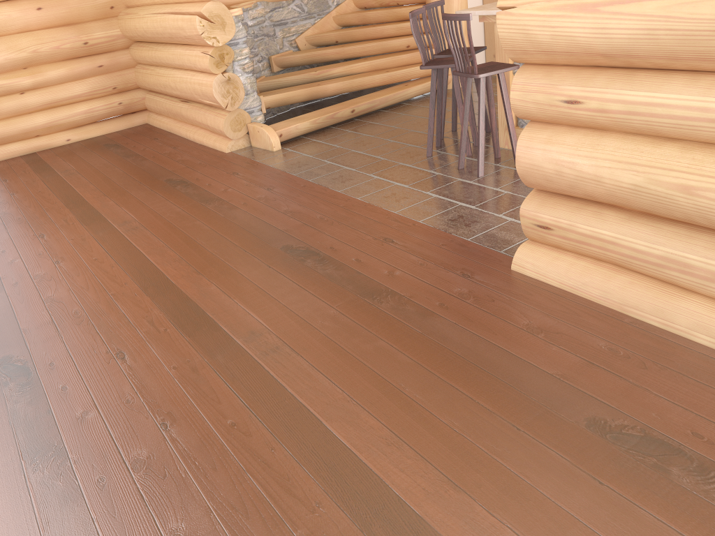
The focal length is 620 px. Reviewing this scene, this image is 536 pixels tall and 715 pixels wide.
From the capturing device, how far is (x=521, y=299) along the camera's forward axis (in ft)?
11.3

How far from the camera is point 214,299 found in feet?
13.1

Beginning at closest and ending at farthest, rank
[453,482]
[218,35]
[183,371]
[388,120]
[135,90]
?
[453,482]
[183,371]
[218,35]
[388,120]
[135,90]

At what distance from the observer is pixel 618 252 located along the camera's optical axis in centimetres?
319

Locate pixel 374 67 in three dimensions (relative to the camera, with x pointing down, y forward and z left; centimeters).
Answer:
(-270, 834, -23)

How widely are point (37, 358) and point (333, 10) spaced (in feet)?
22.7

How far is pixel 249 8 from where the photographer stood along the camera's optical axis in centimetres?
806

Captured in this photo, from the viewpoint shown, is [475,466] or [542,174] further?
[542,174]

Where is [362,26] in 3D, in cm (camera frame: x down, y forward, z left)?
(-363, 929, -7)

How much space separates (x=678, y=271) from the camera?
116 inches

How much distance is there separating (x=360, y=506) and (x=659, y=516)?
3.40ft

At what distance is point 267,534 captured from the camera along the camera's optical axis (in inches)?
89.1

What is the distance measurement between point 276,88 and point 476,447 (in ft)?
21.7

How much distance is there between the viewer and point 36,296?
4.42 m

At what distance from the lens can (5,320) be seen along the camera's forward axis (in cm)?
415

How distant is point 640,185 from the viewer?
9.51 ft

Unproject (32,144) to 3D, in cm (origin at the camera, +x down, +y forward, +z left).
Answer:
(-176, 882, 463)

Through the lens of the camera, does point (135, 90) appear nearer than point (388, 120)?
No

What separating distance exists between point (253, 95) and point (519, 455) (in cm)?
588

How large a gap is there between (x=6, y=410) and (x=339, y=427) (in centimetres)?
181

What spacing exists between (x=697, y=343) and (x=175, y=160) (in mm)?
5990

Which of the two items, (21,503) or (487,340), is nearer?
(21,503)

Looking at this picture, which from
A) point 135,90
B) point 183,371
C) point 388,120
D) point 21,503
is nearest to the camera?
point 21,503
